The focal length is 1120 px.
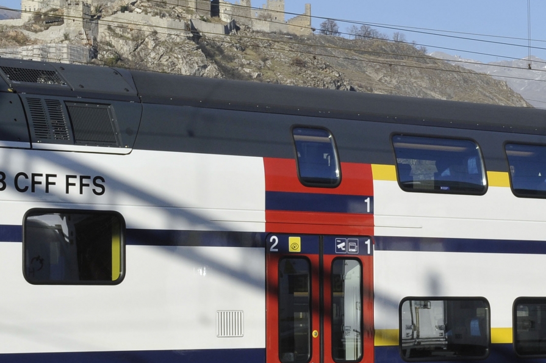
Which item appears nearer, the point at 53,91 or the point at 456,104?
the point at 53,91

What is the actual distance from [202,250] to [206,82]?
73.0 inches

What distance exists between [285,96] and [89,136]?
2.44 meters

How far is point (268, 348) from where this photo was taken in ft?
38.8

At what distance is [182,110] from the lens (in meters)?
11.8

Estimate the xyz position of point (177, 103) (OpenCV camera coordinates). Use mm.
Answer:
(-991, -812, 11797)

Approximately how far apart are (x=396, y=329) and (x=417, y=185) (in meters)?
1.68

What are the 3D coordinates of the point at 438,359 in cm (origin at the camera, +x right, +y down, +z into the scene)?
(192, 206, 1279)

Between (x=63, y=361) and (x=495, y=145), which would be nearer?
(x=63, y=361)

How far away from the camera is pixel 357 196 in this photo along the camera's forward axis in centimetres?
1249

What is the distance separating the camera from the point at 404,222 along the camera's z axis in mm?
12697

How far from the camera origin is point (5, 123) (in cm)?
1086

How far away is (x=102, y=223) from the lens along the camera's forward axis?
11.1 metres

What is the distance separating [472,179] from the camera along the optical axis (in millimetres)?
13216

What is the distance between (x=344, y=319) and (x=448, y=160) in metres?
2.35

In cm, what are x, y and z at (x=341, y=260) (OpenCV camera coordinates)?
(76, 88, 1234)

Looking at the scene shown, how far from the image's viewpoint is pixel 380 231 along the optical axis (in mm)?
12556

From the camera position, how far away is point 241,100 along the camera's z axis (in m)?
12.2

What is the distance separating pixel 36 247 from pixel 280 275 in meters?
2.67

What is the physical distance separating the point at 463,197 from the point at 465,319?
144 centimetres
